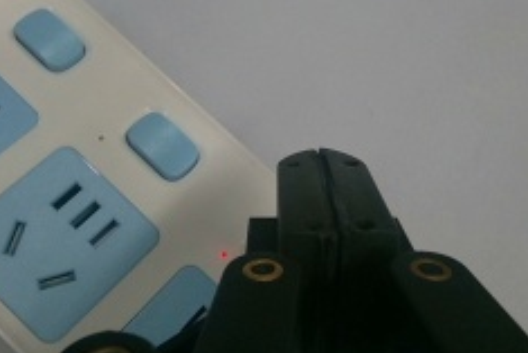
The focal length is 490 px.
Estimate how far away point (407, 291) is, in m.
0.067
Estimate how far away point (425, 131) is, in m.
0.179
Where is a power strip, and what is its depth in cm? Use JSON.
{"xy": [52, 172], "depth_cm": 11.7}
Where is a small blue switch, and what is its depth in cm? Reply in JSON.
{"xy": [48, 39], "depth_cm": 12.7}
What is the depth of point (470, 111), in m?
0.187
